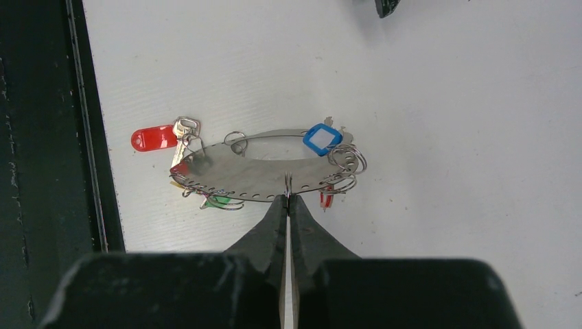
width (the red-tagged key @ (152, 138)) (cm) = 2
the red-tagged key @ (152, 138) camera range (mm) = 293
